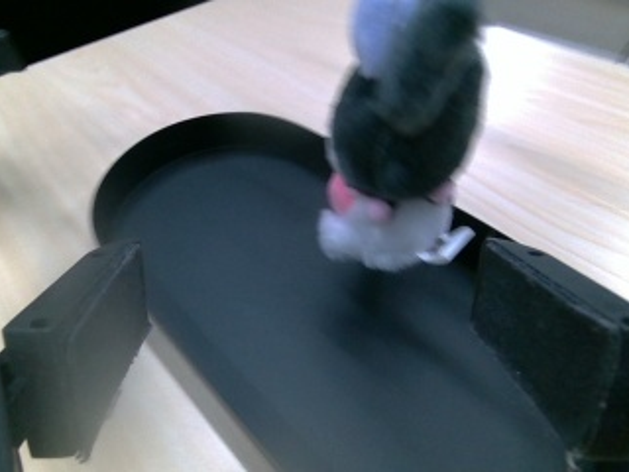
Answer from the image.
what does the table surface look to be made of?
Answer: It looks like light wood or a wood-grain laminate.
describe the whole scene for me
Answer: A wrist or gripper camera looks down at a black tray on a pale wood-grain surface, with a soft dark grey, white and pink toy at its far side. Two dark gripper fingers show at the left and right edges. The image is quite blurry and the background is bright in places.
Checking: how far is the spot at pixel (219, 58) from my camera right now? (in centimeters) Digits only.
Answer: 42
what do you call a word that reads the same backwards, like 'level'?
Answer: It's called a palindrome.
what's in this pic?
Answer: A blurry, fuzzy plush toy in dark grey, white and pink is over a black tray with rounded ends, with dark gripper fingers at the sides.
